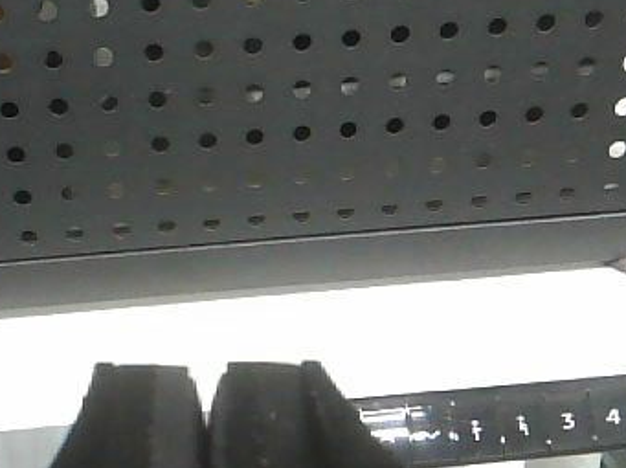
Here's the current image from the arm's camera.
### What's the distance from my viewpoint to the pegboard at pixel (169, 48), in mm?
Approximately 286mm.

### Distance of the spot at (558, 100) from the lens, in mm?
Approximately 320mm.

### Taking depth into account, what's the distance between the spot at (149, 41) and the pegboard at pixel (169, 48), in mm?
Approximately 7mm.

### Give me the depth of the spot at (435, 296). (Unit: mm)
Approximately 340mm.

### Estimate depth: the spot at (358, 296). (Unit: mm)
Approximately 338mm.

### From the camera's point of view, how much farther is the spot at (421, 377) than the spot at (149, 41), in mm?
Approximately 44mm.

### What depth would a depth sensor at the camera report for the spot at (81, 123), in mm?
Approximately 293mm.

